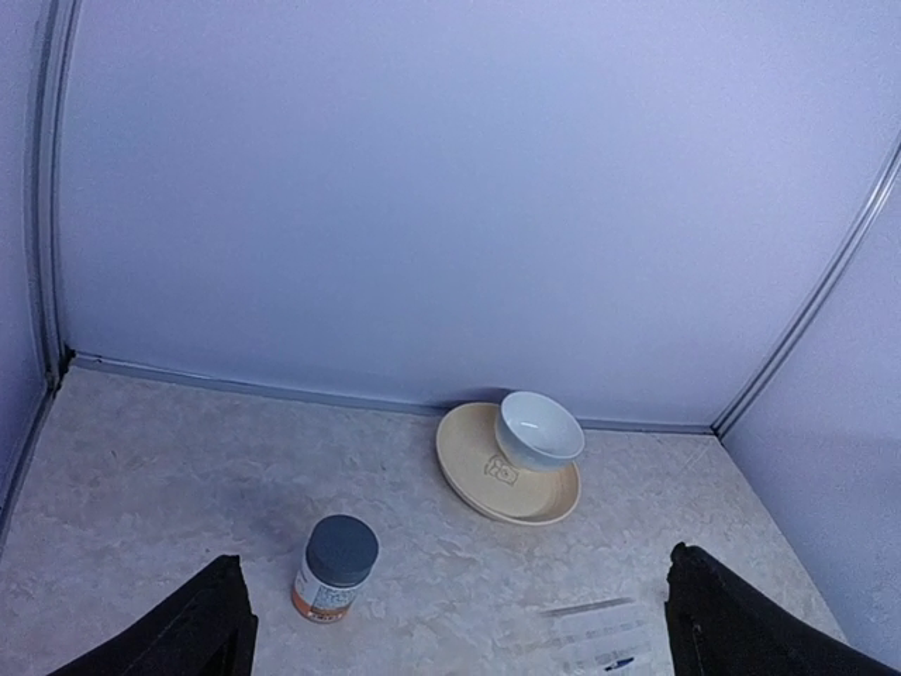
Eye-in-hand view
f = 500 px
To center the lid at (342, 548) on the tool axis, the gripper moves 3 inches left and 8 inches down.
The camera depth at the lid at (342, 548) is 13 inches.
